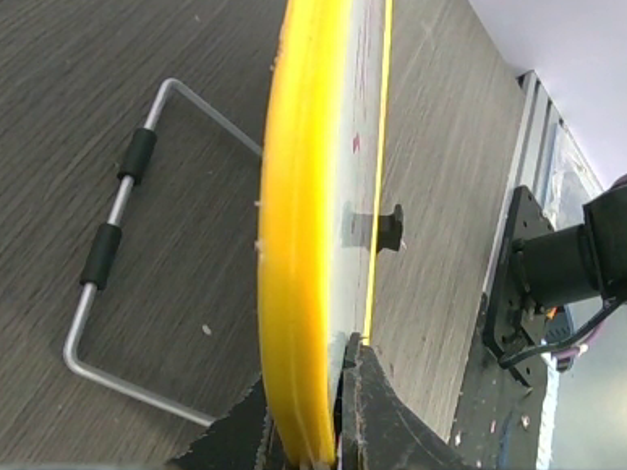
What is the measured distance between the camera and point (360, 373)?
118mm

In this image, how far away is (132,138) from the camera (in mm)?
292

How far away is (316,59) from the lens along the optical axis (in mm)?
77

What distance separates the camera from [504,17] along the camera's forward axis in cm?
71.1

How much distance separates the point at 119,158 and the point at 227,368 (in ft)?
0.347

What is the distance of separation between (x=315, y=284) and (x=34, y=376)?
0.188m

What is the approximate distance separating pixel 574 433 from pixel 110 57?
0.483 meters

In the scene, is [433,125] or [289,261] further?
[433,125]

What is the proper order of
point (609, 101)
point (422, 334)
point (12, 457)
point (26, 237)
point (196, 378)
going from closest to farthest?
point (12, 457), point (26, 237), point (196, 378), point (422, 334), point (609, 101)

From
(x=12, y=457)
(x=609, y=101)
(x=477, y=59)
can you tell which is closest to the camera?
(x=12, y=457)

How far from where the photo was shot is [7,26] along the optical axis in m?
0.263

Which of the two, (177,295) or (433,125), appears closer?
(177,295)

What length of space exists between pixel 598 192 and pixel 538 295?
342 mm

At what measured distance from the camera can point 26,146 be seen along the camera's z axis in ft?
0.831

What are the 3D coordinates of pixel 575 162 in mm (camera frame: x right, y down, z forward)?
(318, -87, 769)

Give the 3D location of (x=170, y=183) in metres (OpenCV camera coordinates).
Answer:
(-0.066, -0.023, 0.300)

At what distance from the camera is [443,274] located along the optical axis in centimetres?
46.0

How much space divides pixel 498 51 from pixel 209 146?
465mm

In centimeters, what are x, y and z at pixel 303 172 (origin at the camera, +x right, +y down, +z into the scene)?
(-0.1, -0.7, 7.4)

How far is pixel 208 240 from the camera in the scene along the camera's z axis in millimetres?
306

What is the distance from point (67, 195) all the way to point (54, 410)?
0.086 m

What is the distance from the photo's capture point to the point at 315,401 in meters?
0.082

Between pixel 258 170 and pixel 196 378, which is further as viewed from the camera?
pixel 258 170
